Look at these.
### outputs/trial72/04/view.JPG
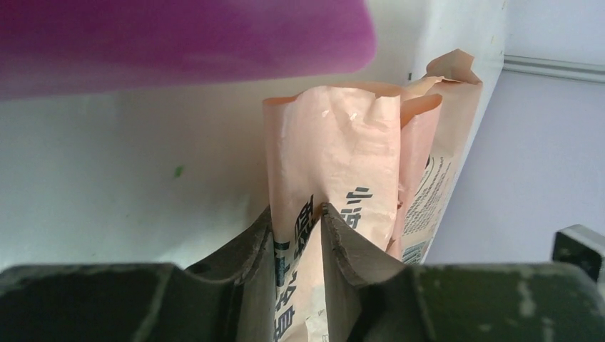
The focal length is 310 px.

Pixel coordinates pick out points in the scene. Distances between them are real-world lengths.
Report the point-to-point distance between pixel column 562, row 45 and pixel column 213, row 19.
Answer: About 28.7 in.
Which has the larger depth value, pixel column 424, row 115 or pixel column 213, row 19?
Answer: Pixel column 424, row 115.
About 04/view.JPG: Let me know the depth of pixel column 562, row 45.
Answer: About 22.6 in.
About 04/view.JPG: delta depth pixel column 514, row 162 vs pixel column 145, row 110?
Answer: About 23.9 in.
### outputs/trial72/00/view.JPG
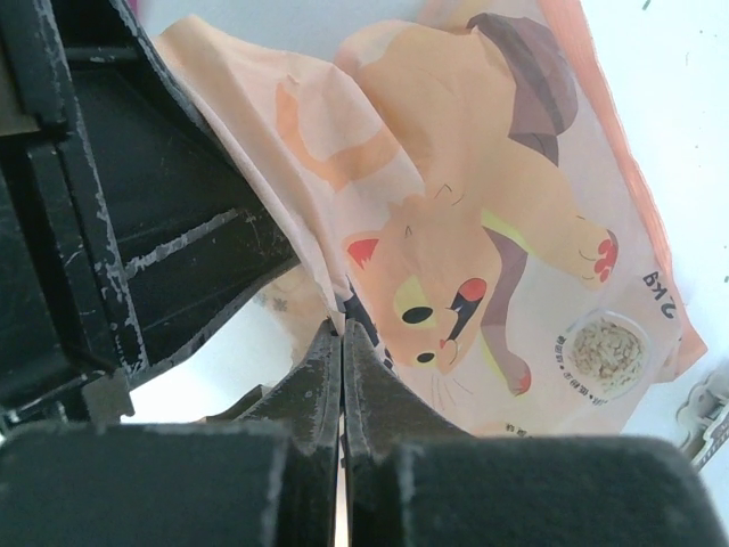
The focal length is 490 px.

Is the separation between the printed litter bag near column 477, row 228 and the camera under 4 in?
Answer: Nope.
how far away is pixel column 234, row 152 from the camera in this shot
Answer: About 5.0 in.
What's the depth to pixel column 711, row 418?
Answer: About 13.1 in.
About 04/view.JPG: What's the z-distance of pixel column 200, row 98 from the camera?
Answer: About 4.2 in.
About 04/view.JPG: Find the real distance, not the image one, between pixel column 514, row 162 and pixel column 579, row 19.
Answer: About 12.1 in.
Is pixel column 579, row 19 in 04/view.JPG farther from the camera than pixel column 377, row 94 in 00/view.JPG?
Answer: Yep.
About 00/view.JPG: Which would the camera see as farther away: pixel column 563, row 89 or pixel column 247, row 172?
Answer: Pixel column 563, row 89.
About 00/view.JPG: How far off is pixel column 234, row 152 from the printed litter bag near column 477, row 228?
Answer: About 5.0 in.
